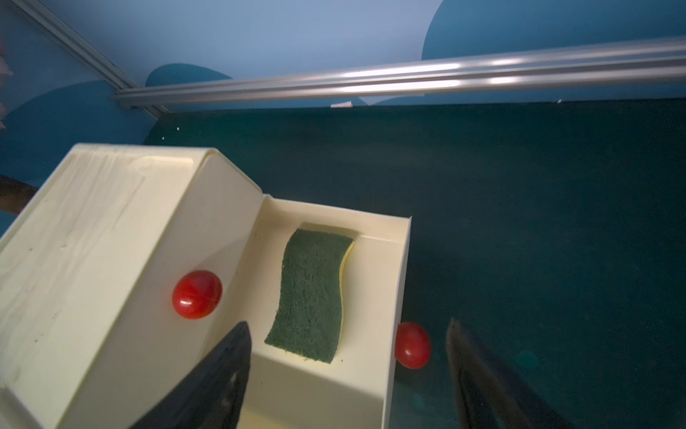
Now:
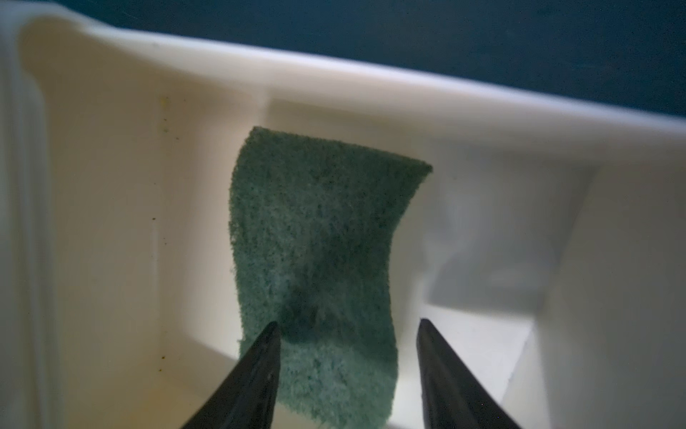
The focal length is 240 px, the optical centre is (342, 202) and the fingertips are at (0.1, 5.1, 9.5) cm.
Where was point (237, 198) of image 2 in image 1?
[287, 251]
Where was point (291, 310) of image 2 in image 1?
[301, 294]
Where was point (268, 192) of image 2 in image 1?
[299, 248]
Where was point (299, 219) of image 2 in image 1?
[309, 257]
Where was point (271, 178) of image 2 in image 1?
[301, 243]
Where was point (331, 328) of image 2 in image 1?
[317, 305]
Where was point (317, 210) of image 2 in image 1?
[316, 253]
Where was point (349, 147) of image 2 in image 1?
[328, 233]
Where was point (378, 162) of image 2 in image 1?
[337, 237]
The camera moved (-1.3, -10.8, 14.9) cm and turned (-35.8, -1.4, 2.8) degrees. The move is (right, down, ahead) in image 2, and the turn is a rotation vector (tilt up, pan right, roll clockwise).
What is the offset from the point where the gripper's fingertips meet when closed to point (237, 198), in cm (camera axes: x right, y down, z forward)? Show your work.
In image 1: (287, 251)
Lens distortion: small
Corrected for the turn = (287, 251) rotated by (35.8, 1.4, -2.8) degrees = (288, 97)
Parallax in y = 97 − 198 = -101 px
Pixels from centre = 97 − 202 = -105 px
Depth = (focal length × move down − pixels from centre × move ahead) / parallax = (240 × (-10.8) − (-105) × 14.9) / (-101) = (-2592 − (-1564.5)) / (-101) = -1027.5 / (-101) = 10.2 cm
Right of the camera = (x − centre x) × depth / focal length = (237 − 342) × 10.2 / 240 = -4.5 cm
Down from the camera = (y − centre y) × depth / focal length = (198 − 202) × 10.2 / 240 = -0.2 cm
From the fingertips = (right, down, depth) − fingertips = (-4.5, -0.2, 10.2) − (0.1, 5.1, 9.5) = (-4.6, -5.3, 0.7) cm
Is that point where the fingertips would close? no
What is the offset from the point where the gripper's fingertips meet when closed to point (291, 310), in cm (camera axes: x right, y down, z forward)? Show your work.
In image 1: (301, 294)
Lens distortion: small
Corrected for the turn = (301, 294) rotated by (35.8, 1.4, -2.8) degrees = (309, 140)
Parallax in y = 140 − 310 = -170 px
Pixels from centre = 140 − 202 = -62 px
Depth = (focal length × move down − pixels from centre × move ahead) / parallax = (240 × (-10.8) − (-62) × 14.9) / (-170) = (-2592 − (-923.8)) / (-170) = -1668.2 / (-170) = 9.8 cm
Right of the camera ≈ -2.1 cm
Down from the camera ≈ 4.1 cm
From the fingertips = (right, down, depth) − fingertips = (-2.1, 4.1, 9.8) − (0.1, 5.1, 9.5) = (-2.2, -1.0, 0.3) cm
Is that point where the fingertips would close? maybe
